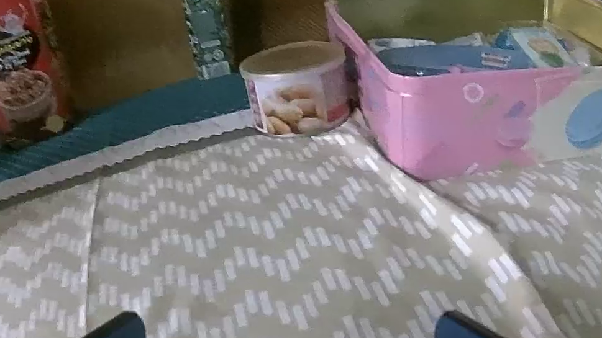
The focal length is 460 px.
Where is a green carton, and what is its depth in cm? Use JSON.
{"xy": [207, 29], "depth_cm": 51.2}
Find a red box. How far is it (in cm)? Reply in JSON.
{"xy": [17, 61], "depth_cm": 41.6}
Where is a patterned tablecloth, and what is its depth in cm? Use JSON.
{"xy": [284, 252], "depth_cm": 24.8}
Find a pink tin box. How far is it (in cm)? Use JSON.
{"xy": [533, 116], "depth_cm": 25.8}
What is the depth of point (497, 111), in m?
0.256
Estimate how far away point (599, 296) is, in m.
0.187
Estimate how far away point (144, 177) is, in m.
0.338
